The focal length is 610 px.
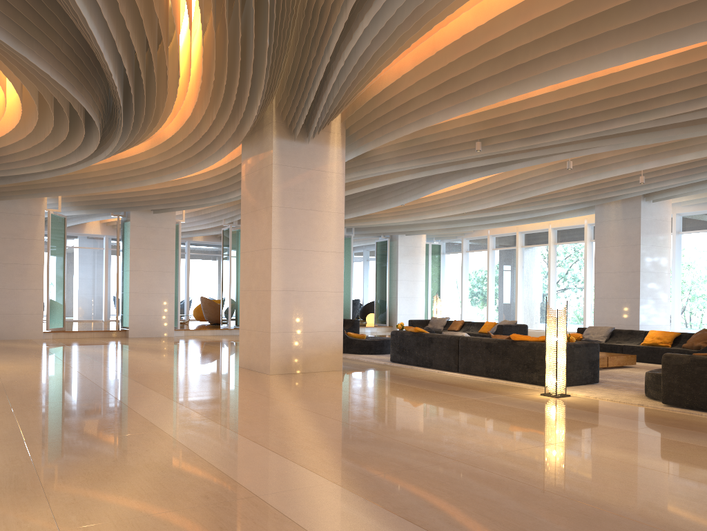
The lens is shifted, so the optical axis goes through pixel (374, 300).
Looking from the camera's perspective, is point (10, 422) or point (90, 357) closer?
point (10, 422)

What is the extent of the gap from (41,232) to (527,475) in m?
15.8

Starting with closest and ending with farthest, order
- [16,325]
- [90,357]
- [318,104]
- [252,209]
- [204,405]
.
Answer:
[204,405]
[318,104]
[252,209]
[90,357]
[16,325]

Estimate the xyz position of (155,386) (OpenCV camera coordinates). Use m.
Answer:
(-2.76, 1.08, 7.71)

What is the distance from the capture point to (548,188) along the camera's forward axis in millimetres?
13189

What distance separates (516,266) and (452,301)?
3697 millimetres

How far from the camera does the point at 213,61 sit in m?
7.66

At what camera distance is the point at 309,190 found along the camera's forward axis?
941 cm

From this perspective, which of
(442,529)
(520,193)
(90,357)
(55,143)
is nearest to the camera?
(442,529)

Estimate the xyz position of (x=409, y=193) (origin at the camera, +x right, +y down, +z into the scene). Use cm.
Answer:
(82, -253, 1438)

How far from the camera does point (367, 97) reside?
860cm

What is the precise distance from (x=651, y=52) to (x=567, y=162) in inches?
199

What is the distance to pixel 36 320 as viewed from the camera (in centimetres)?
1607

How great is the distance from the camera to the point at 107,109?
9.36 metres

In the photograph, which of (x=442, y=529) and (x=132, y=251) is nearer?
(x=442, y=529)

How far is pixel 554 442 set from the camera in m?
4.92

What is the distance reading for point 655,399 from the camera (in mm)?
6991

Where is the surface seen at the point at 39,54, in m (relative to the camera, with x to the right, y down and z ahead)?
(-3.44, -2.52, 6.27)

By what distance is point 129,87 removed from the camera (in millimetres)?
9302

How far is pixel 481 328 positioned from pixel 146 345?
27.2 ft

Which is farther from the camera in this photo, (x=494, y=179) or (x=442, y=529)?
(x=494, y=179)

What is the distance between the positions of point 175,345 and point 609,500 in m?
12.6

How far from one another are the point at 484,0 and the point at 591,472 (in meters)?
4.67
